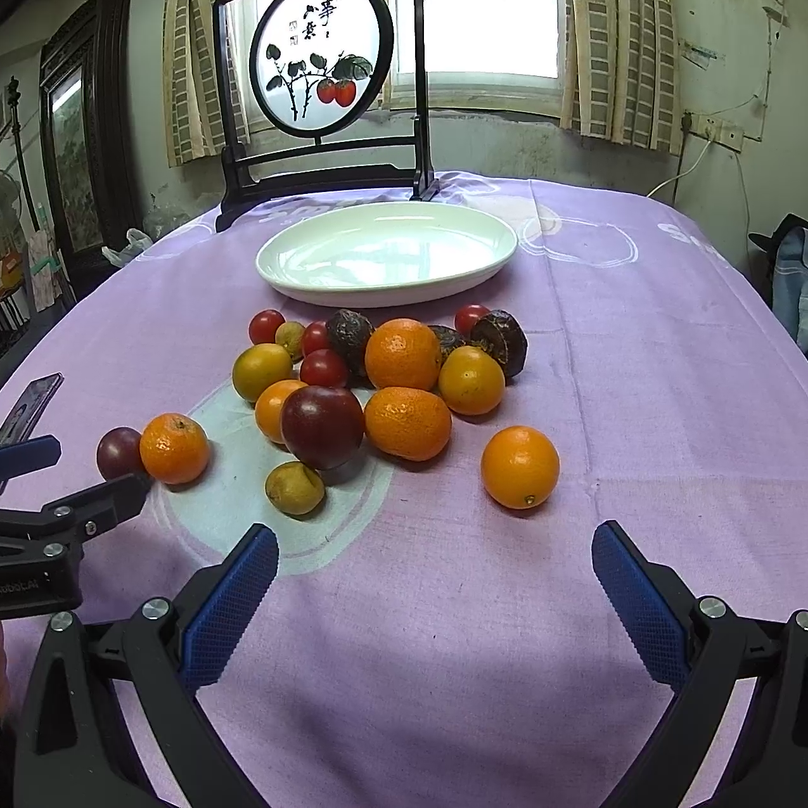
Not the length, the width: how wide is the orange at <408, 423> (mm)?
43 millimeters

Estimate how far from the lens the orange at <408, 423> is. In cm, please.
18.3 centimeters

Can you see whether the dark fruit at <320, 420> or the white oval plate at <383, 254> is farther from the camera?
The white oval plate

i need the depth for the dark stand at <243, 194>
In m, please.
0.558 meters

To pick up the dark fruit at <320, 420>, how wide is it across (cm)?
4.0 centimeters

